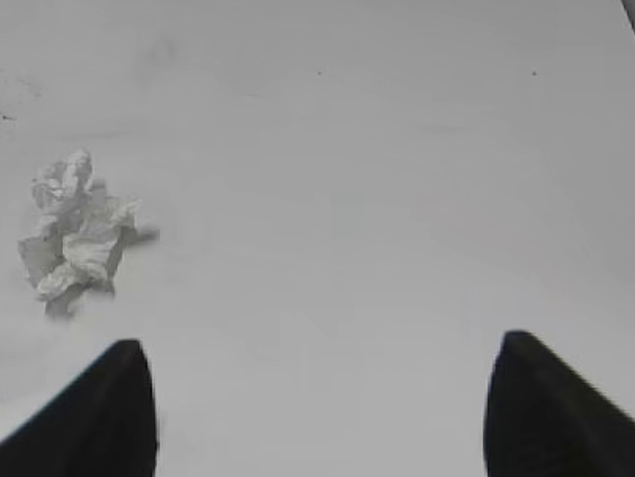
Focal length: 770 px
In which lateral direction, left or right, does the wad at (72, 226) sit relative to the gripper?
left
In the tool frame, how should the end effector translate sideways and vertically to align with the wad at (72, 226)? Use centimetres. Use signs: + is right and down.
-11.6, 7.3
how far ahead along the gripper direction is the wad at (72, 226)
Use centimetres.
23.8
